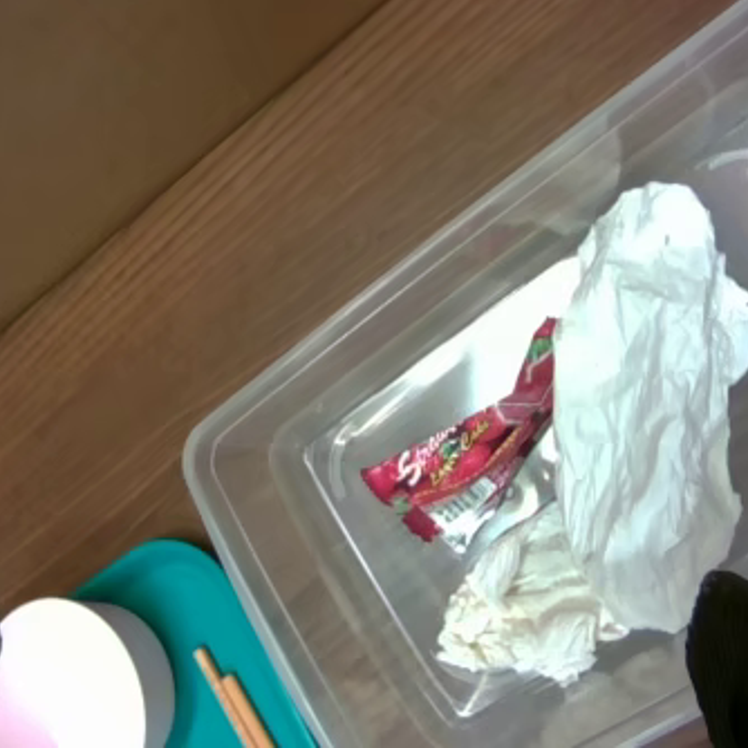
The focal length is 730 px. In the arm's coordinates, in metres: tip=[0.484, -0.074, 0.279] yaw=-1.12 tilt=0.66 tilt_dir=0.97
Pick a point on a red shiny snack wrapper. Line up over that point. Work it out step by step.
Red shiny snack wrapper: pixel (471, 455)
Going straight down, the gripper lands at: (546, 487)
Gap right in the picture ≈ -0.029 m
Gap up in the picture ≈ 0.015 m
Picture right, in the arm's axes = (cos(yaw), sin(yaw)) = (cos(-1.12), sin(-1.12)) = (0.436, -0.900)
Picture up, in the arm's axes = (-sin(yaw), cos(yaw)) = (0.900, 0.436)
Move = gap right × picture right + gap up × picture up = -0.029 × (0.436, -0.900) + 0.015 × (0.900, 0.436) = (0.001, 0.033) m
Target = tip + move = (0.484, -0.074) + (0.001, 0.033) = (0.485, -0.041) m
Distance to move = √(0.001² + 0.033²) = 0.033 m
Lined up to begin with (within 0.02 m)? 0.033 ≥ 0.02, so no
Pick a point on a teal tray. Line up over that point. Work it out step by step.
Teal tray: pixel (169, 583)
Going straight down, the gripper lands at: (546, 487)
Gap right in the picture ≈ -0.217 m
Gap up in the picture ≈ -0.064 m
Picture right, in the arm's axes = (cos(yaw), sin(yaw)) = (cos(-1.12), sin(-1.12)) = (0.436, -0.900)
Picture up, in the arm's axes = (-sin(yaw), cos(yaw)) = (0.900, 0.436)
Move = gap right × picture right + gap up × picture up = -0.217 × (0.436, -0.900) + (-0.064) × (0.900, 0.436) = (-0.152, 0.167) m
Target = tip + move = (0.484, -0.074) + (-0.152, 0.167) = (0.332, 0.093) m
Distance to move = √((-0.152)² + 0.167²) = 0.226 m
Lined up to begin with (within 0.02 m)? 0.226 ≥ 0.02, so no
